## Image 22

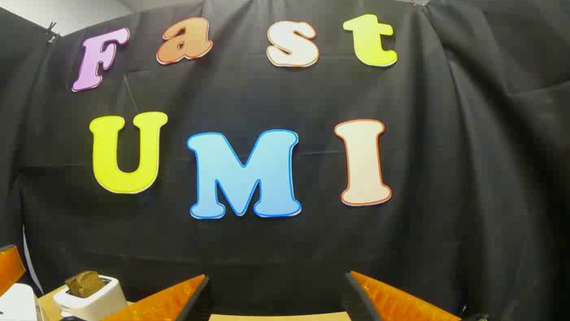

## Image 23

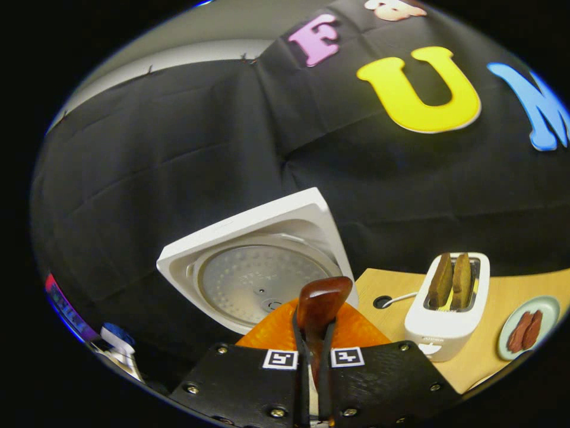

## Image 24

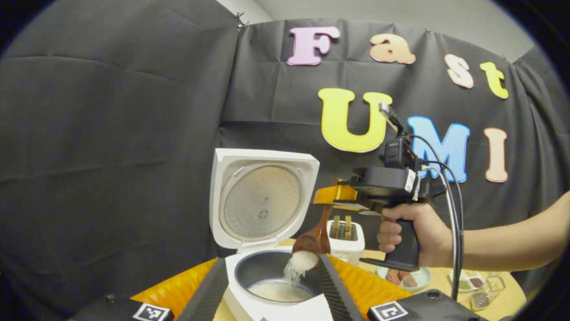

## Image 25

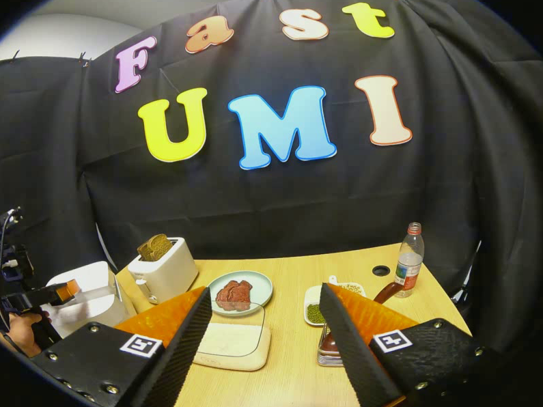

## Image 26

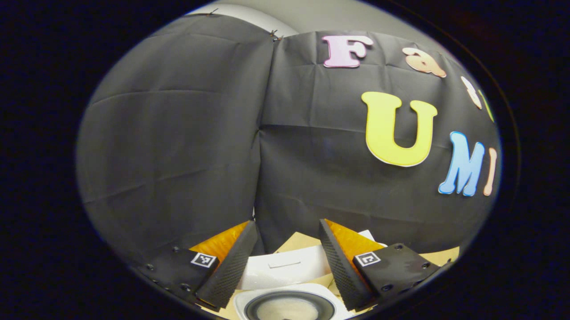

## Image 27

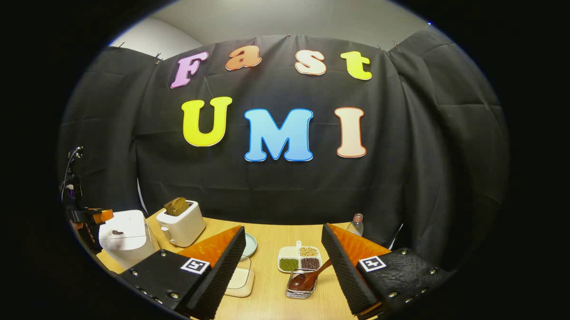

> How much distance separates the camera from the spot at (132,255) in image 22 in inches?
~30.0 inches
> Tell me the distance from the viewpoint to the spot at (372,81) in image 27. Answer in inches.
~30.0 inches
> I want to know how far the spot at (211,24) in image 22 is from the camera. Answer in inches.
~35.3 inches
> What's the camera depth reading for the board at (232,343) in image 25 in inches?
~15.0 inches
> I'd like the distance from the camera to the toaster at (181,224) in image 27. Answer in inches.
~17.3 inches
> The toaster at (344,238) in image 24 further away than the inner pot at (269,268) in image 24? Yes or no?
Yes
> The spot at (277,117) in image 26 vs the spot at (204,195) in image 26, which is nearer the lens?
The spot at (204,195) in image 26
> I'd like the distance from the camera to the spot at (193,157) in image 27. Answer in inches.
~30.3 inches
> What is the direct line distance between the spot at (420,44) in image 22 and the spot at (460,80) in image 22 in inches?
~10.1 inches
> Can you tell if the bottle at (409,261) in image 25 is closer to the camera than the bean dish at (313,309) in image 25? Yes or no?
Yes
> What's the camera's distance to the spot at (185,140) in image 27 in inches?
~29.6 inches
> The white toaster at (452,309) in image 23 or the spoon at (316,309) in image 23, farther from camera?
The white toaster
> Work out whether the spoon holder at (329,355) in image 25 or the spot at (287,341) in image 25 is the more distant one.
The spot at (287,341) in image 25
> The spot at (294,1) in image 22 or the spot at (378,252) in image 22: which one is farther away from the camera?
The spot at (294,1) in image 22
